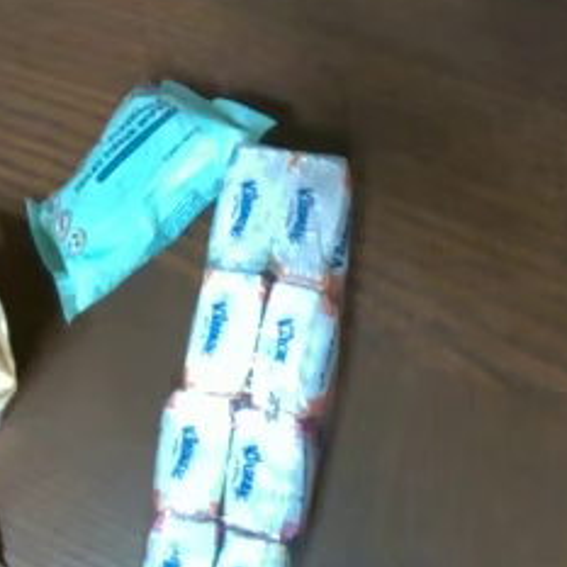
Measured from the camera, the teal packet is 368 mm away.
Taking its longest dimension, the teal packet measures about 115 mm.
For the teal packet, the width is 56 mm.
